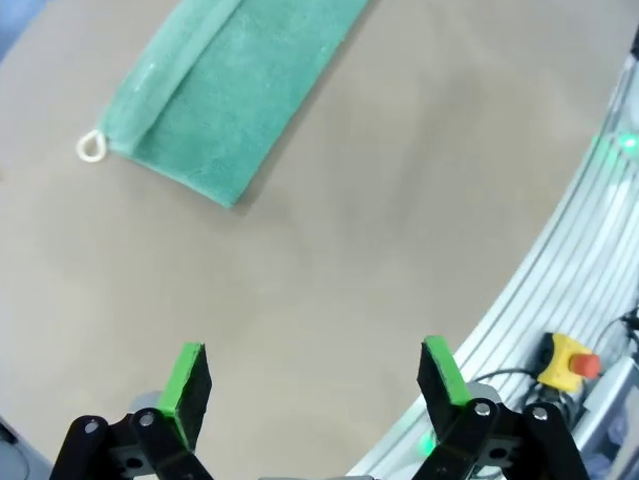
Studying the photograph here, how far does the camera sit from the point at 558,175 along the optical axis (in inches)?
14.50

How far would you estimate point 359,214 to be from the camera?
1.133 ft

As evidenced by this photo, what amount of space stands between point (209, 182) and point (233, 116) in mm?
64

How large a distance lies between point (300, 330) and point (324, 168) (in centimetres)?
15.0

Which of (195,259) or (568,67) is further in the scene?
(568,67)

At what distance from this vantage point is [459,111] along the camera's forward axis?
1.152 ft

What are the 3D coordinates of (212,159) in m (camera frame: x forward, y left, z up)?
(0.327, 0.096, 0.072)

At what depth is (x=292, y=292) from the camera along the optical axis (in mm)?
343

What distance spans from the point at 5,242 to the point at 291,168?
1.039 feet

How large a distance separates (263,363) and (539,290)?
436mm

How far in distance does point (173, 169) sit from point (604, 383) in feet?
2.466

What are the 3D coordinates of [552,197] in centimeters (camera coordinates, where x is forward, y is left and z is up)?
(36.8, -26.0, 4.7)

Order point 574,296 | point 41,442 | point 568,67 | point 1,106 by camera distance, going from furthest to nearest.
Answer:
point 574,296 → point 568,67 → point 41,442 → point 1,106

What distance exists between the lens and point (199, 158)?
0.326 metres

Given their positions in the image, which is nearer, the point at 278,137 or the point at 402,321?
the point at 278,137

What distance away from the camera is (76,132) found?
31.0 centimetres

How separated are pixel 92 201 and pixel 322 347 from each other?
0.260m

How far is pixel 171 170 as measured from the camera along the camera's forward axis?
1.062 ft

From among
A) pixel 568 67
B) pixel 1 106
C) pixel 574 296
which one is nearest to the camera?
pixel 1 106

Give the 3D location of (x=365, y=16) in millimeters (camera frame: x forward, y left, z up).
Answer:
(335, -47, 224)

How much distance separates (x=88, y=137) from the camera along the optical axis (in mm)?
312

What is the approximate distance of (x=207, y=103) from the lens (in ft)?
1.061

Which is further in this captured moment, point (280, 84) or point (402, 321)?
point (402, 321)
